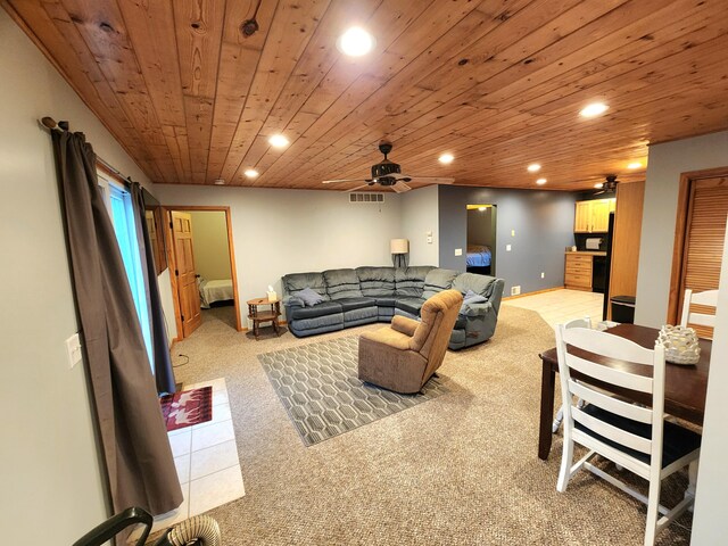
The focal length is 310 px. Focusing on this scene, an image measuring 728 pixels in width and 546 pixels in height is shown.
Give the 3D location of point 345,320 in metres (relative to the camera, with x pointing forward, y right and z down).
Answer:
(5.19, -0.32, 0.80)

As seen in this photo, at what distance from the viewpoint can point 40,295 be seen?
1159 mm

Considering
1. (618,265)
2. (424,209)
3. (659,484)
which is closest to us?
(659,484)

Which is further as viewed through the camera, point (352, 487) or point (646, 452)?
point (352, 487)

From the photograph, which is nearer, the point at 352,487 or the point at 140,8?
the point at 140,8

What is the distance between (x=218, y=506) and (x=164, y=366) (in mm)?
1651

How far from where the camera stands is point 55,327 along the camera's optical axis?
1.24m

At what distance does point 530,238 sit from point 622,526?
631 cm

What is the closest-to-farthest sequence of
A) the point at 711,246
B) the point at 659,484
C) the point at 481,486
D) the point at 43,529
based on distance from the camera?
the point at 43,529 < the point at 659,484 < the point at 481,486 < the point at 711,246

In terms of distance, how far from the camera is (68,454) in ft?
4.05

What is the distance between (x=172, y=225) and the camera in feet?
16.4

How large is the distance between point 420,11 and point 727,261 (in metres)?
1.34

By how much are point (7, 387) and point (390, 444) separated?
215 cm

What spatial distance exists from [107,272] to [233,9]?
1.42 meters

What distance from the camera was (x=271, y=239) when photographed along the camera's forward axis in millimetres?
5609

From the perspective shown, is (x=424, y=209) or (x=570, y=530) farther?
(x=424, y=209)

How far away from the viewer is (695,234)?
309 cm

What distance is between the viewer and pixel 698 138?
2953mm

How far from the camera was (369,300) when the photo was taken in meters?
5.41

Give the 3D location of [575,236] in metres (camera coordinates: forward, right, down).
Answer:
(7.76, 5.36, -0.94)

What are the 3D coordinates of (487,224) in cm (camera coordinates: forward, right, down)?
(714, 289, -113)

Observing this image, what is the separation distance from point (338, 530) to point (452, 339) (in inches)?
108

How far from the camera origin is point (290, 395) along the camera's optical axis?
314cm
